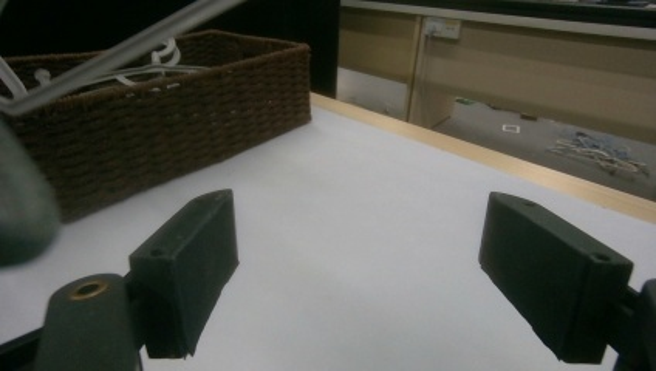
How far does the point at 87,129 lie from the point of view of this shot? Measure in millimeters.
330 millimeters
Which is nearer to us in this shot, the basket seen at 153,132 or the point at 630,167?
The basket seen at 153,132
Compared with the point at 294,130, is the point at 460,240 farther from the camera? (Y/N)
N
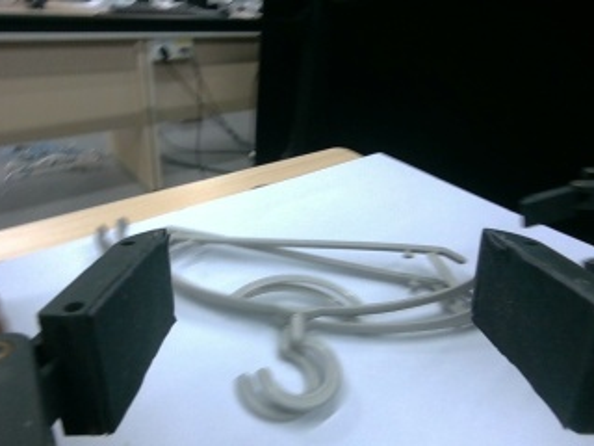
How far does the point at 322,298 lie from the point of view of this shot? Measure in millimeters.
379 millimeters
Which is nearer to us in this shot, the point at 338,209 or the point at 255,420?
The point at 255,420
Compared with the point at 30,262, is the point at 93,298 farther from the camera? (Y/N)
N
